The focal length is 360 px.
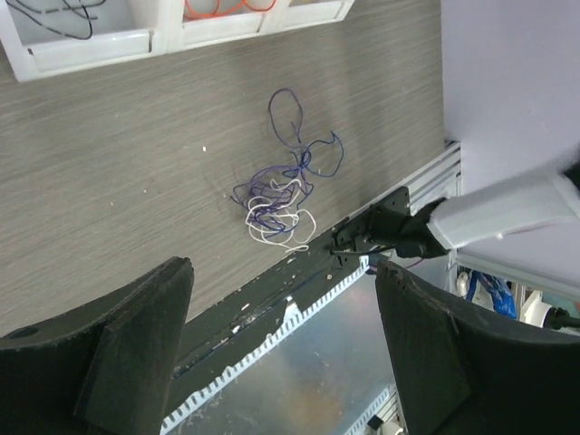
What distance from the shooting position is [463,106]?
73.2 cm

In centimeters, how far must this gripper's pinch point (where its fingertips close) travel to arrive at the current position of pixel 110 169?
27.0

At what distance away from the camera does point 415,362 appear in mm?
101

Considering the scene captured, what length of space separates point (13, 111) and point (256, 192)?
259 millimetres

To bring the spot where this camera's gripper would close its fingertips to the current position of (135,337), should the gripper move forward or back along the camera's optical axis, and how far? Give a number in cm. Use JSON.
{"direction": "back", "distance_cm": 5.9}

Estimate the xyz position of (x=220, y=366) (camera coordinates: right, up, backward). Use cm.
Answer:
(-9.6, -20.1, -48.5)

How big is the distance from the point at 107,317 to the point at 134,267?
327 millimetres

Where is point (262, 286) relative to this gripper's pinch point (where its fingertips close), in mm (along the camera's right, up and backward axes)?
(-37, -77, -356)

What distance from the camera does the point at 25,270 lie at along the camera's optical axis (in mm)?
319

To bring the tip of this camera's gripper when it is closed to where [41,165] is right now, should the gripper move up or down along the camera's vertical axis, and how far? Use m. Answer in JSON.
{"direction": "up", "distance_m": 0.066}

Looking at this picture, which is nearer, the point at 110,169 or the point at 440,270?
the point at 110,169

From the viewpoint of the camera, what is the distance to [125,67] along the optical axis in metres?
0.333

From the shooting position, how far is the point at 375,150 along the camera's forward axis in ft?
1.962

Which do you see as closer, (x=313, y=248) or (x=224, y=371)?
(x=224, y=371)

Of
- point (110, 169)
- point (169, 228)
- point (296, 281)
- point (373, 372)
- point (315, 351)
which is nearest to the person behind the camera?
point (110, 169)

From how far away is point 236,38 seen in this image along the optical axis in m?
0.365

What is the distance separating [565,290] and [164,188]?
2.657ft

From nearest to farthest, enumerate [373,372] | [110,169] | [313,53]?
1. [110,169]
2. [313,53]
3. [373,372]

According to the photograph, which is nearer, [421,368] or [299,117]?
[421,368]

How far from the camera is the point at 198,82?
38.1cm

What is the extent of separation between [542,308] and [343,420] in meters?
0.957

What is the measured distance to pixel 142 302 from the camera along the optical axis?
0.095 meters

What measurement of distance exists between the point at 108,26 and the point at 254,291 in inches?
13.64

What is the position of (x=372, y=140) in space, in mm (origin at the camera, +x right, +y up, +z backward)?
(134, 130, -587)

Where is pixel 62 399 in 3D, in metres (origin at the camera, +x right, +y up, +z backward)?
(-0.041, -0.032, -0.063)

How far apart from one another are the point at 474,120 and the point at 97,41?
2.297 ft

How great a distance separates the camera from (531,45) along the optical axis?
596 millimetres
